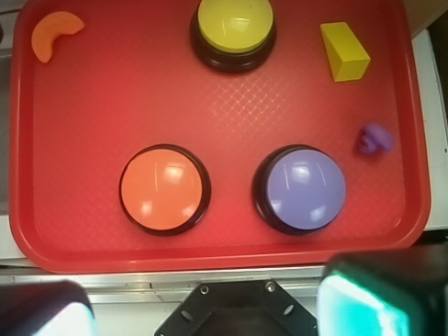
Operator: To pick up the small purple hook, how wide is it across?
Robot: 0.030 m.
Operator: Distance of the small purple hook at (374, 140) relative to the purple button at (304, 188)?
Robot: 0.091 m.
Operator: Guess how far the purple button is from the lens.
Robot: 0.274 m.
